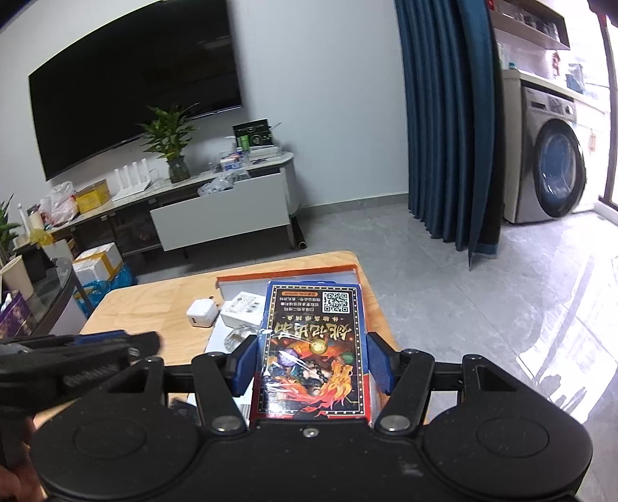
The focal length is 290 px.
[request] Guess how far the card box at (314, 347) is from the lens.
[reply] 0.13 meters
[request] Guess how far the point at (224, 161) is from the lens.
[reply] 1.26 meters
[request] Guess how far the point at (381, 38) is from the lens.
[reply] 1.19 meters
